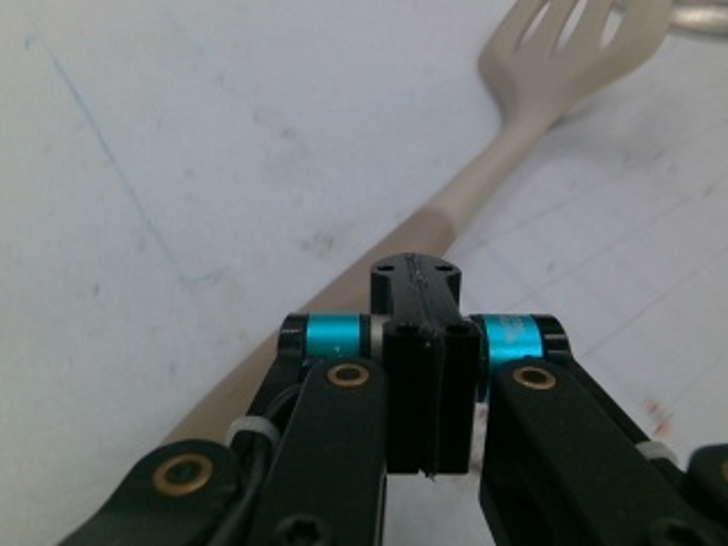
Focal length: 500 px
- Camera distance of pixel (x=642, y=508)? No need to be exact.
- I'd estimate 5 cm.
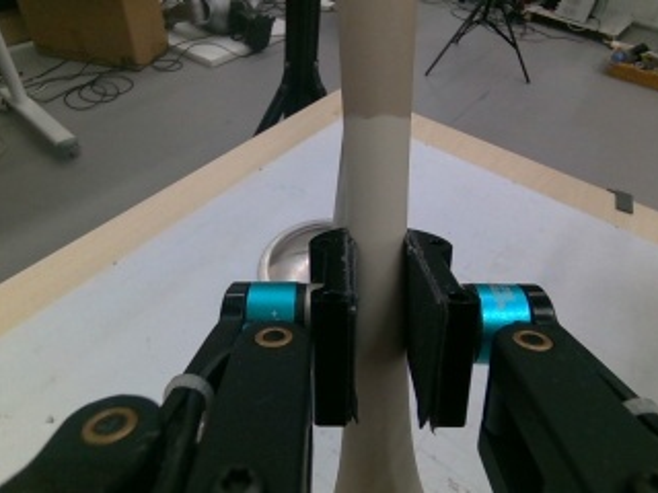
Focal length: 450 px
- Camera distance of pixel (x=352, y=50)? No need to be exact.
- I'd estimate 9 cm.
